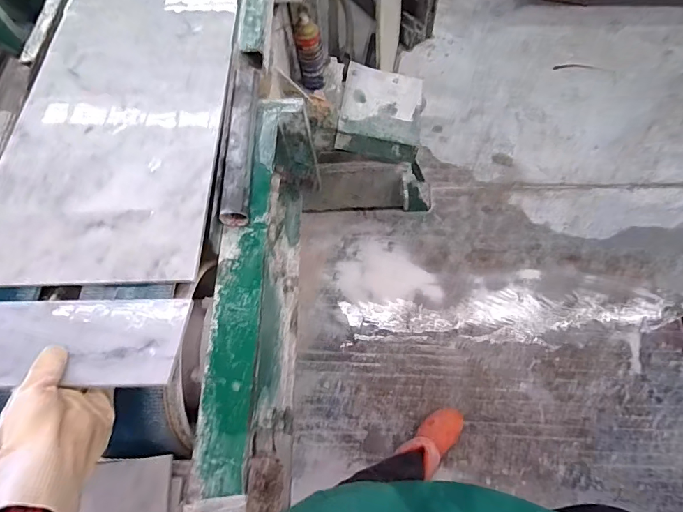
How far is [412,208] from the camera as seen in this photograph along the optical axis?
1.369 meters

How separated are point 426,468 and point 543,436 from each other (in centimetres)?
38.7

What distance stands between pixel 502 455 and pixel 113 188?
107.7 centimetres

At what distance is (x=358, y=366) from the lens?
1171mm

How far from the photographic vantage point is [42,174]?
57.4cm

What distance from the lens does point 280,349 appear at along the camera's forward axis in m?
0.634

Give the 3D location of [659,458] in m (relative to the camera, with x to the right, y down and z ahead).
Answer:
(0.829, 0.528, 1.021)

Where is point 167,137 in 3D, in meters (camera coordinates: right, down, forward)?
(-0.249, -0.171, 0.595)

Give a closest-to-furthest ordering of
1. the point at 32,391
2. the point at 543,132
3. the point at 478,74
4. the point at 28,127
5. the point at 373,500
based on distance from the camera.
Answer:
the point at 32,391, the point at 373,500, the point at 28,127, the point at 543,132, the point at 478,74

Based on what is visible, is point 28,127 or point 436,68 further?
point 436,68

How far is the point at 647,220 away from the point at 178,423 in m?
1.471

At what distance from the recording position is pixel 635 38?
5.505ft

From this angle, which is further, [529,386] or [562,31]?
[562,31]

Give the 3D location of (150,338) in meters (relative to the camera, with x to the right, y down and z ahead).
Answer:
(-0.208, 0.091, 0.452)

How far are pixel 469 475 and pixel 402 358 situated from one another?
1.107 ft

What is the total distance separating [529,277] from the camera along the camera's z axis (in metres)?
1.249

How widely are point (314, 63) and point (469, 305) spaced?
81.3 cm

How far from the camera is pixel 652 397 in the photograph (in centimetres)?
107.7

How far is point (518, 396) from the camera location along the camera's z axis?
3.631 feet

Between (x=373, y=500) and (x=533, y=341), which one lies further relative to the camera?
(x=533, y=341)

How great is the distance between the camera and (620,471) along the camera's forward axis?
1011mm

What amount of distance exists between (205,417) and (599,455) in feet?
3.462

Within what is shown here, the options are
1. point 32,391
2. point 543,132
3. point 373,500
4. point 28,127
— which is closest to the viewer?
point 32,391
